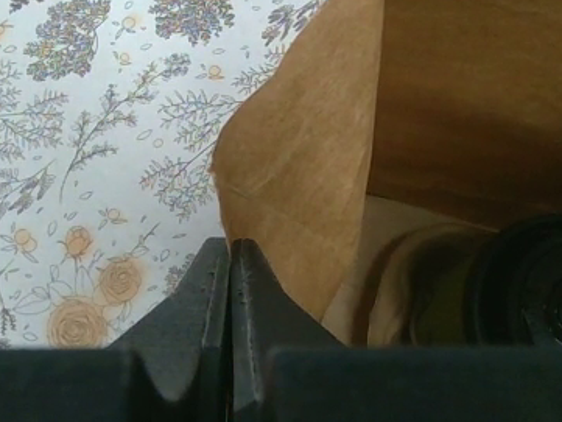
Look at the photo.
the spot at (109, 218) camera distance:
438 millimetres
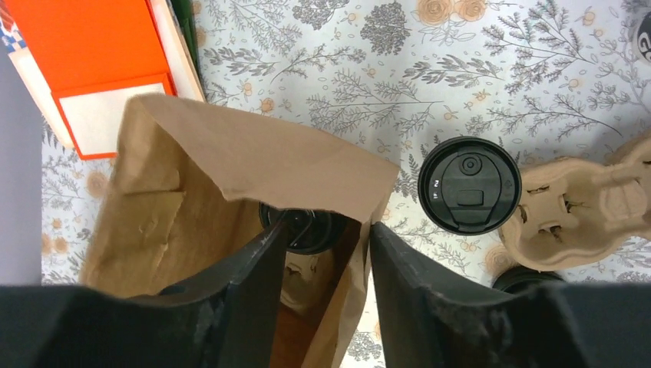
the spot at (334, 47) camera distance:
421 millimetres
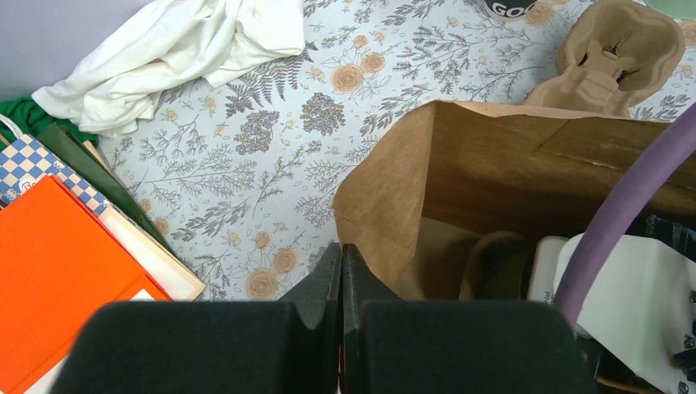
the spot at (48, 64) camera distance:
464 millimetres
